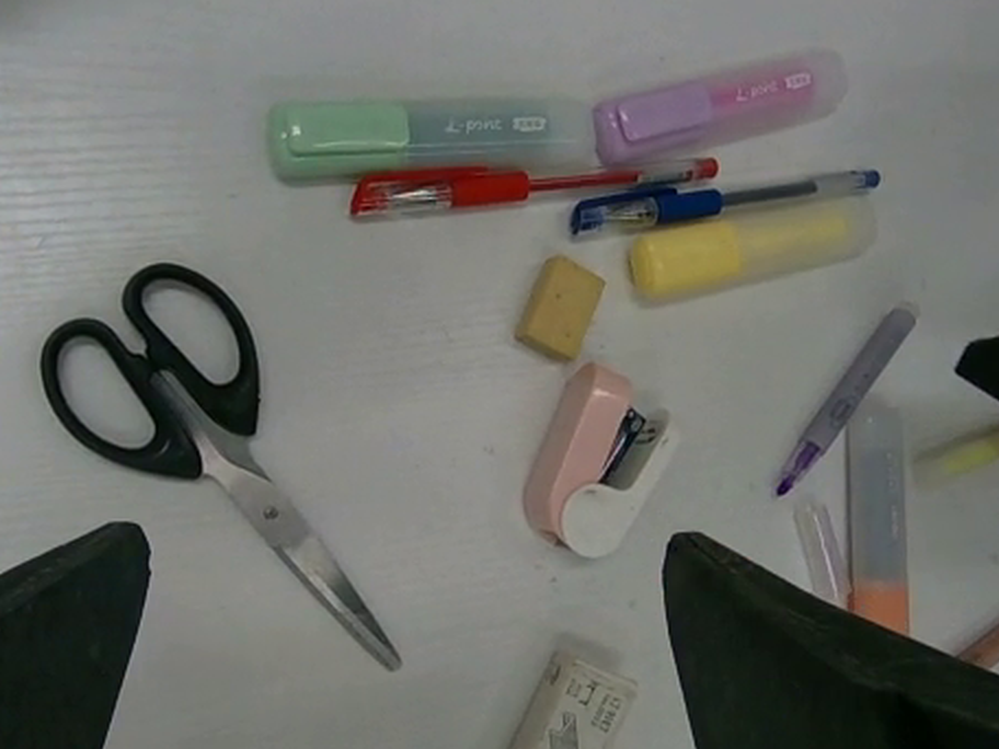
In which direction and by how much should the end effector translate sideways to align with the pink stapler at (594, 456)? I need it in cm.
6.1 centimetres to the right, roughly.
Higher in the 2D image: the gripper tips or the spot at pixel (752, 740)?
The gripper tips are higher in the 2D image.
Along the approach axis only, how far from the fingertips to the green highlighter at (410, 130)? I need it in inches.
7.1 inches in the pointing direction.
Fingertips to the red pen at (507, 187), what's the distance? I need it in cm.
About 19.0 centimetres from the red pen at (507, 187).
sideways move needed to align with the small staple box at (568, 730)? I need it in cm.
5.4 centimetres to the right to line up with the small staple box at (568, 730).
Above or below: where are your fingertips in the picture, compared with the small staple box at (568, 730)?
In the picture, the fingertips are above the small staple box at (568, 730).
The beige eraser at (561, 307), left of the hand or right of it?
Right, that's it.
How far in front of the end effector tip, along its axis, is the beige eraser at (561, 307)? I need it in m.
Approx. 0.151 metres.
